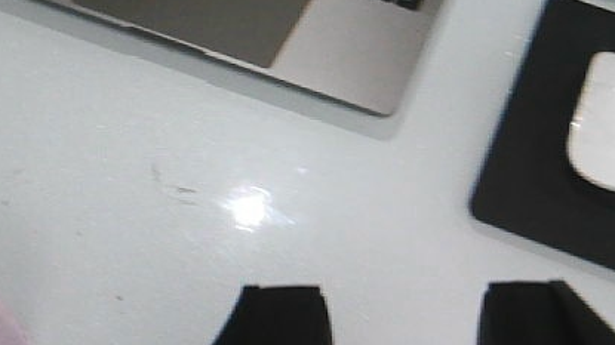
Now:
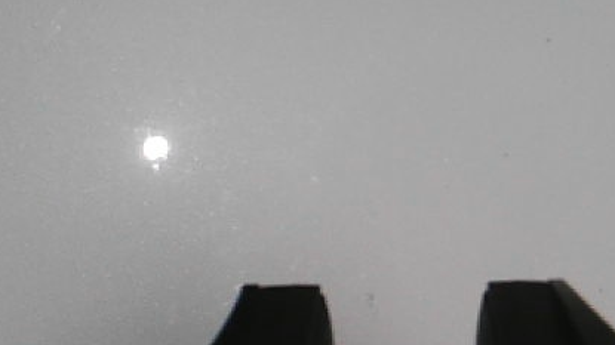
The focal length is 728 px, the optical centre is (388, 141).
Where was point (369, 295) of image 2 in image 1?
out of view
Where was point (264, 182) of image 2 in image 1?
out of view
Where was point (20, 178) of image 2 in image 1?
out of view
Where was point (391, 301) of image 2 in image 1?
out of view
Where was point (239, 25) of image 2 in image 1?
out of view
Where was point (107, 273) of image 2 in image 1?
out of view
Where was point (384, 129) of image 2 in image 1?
out of view
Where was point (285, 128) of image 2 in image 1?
out of view
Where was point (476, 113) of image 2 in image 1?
out of view
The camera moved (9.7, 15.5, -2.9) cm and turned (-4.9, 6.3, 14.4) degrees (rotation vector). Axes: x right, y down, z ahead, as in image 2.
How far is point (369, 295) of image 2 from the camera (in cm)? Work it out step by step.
Match in image 1: out of view, so can't triangulate
Depth by eye ≈ 33.2 cm
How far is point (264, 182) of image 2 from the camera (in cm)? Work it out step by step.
Match in image 1: out of view, so can't triangulate
Depth by eye ≈ 35.7 cm
